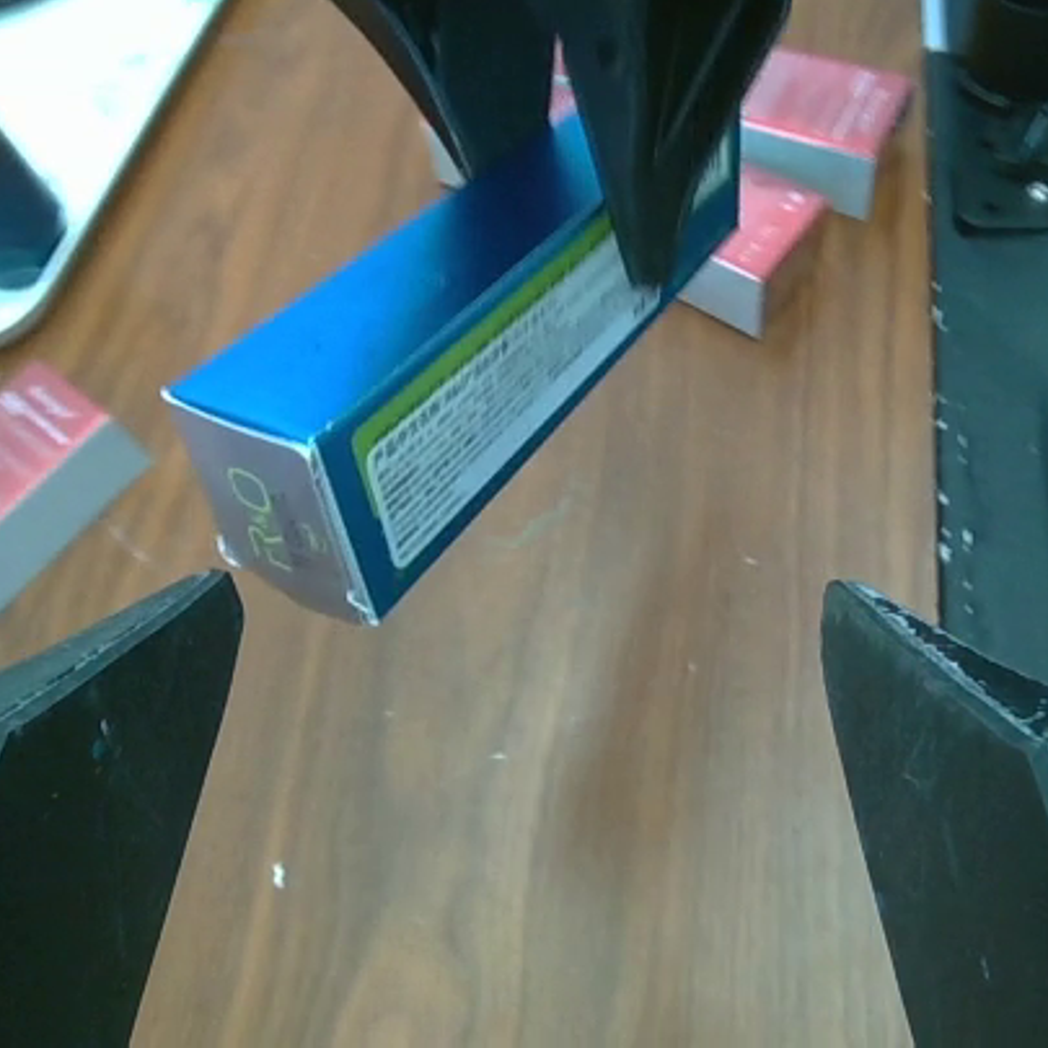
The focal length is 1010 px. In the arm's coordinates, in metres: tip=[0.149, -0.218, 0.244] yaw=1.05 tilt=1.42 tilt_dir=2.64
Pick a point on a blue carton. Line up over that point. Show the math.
Blue carton: pixel (366, 420)
Where the gripper would land: (667, 877)
Error right in the image ≈ -0.033 m
Error up in the image ≈ 0.043 m
Image right, in the arm's axes = (cos(yaw), sin(yaw)) = (cos(1.05), sin(1.05)) = (0.498, 0.867)
Image up, in the arm's axes = (-sin(yaw), cos(yaw)) = (-0.867, 0.498)
Move = error right · image right + error up · image up = -0.033 · (0.498, 0.867) + 0.043 · (-0.867, 0.498) = (-0.054, -0.007) m
Target = tip + move = (0.149, -0.218) + (-0.054, -0.007) = (0.095, -0.225) m
Distance to move = √((-0.054)² + (-0.007)²) = 0.054 m
Lined up before moving (within 0.02 m)? 0.054 ≥ 0.02, so no
